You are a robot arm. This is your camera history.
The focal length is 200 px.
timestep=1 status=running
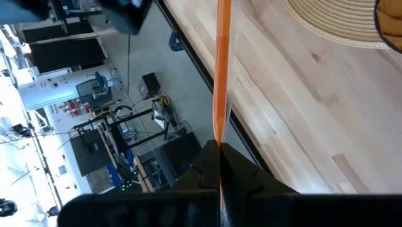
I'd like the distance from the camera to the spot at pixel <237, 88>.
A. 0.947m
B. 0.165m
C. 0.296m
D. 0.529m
D.
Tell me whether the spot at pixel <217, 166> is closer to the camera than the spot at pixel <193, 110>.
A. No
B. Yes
B.
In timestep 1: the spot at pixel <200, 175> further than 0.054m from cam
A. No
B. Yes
B.
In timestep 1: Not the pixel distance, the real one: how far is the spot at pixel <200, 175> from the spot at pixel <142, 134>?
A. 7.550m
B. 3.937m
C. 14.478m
B.
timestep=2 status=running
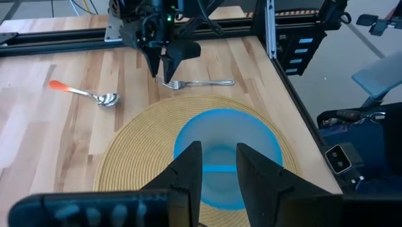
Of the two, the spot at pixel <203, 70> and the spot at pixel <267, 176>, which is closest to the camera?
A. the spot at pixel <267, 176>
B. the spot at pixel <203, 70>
A.
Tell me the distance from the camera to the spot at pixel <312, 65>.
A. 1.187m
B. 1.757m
B.
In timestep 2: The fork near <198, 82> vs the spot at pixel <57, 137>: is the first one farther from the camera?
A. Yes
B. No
A.
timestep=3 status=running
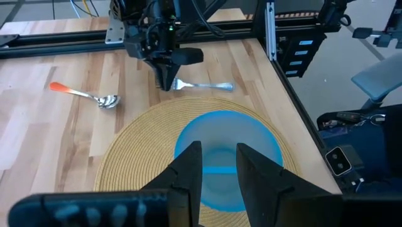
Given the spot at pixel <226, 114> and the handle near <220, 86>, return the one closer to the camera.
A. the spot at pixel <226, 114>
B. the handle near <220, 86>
A.
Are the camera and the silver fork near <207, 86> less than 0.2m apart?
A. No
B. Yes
A.
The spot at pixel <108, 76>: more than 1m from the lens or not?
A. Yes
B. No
B.
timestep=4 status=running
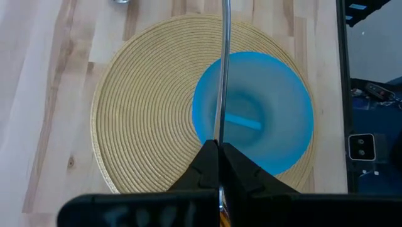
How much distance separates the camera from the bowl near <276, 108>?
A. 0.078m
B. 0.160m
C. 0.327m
C.
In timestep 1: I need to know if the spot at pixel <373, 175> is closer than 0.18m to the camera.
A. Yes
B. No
B.
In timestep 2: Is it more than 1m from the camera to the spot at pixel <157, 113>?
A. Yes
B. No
B.
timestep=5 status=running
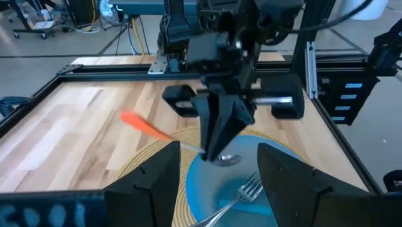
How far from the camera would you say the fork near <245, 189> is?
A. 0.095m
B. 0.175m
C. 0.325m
C.
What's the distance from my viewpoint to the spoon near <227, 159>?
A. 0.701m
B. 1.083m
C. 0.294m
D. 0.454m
C.
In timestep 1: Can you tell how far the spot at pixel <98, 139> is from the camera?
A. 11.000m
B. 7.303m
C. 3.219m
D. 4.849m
C.
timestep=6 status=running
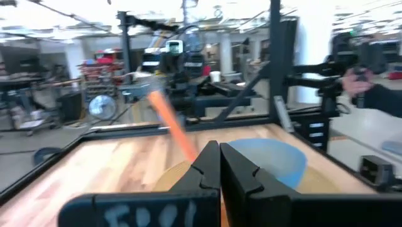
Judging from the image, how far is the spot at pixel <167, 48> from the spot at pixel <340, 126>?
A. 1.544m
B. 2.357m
B.
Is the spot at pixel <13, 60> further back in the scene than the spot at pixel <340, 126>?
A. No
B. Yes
B.
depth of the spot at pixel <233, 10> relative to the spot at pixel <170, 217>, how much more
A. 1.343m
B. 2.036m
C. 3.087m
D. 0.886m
C.
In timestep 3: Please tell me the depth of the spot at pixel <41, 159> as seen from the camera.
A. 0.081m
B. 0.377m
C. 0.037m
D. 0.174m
B.
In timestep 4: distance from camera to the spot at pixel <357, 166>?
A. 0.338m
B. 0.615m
A.
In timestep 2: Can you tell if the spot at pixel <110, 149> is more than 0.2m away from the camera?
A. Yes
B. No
A.
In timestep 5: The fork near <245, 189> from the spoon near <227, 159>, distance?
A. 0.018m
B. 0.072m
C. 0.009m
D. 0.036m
B.
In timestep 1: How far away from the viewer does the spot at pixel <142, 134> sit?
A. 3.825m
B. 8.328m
A.
